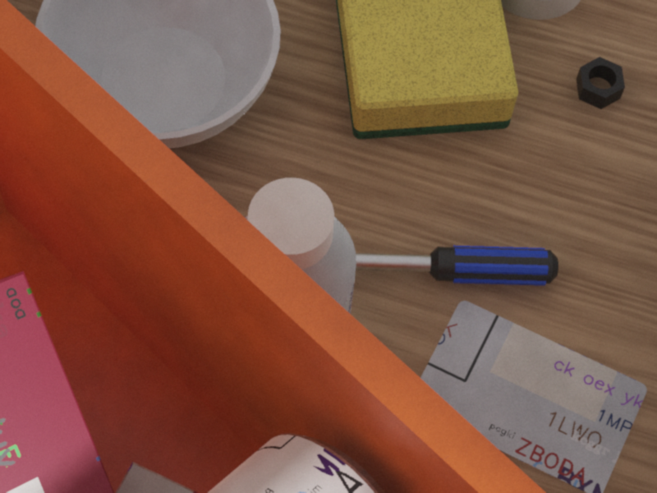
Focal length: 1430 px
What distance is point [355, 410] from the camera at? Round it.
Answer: Estimated at 43 cm.
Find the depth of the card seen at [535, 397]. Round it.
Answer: About 59 cm from the camera.
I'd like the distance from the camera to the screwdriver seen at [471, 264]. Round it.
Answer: Looks like 60 cm.
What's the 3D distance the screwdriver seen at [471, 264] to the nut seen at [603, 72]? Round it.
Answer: 12 cm
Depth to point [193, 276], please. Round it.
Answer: 47 cm, roughly.
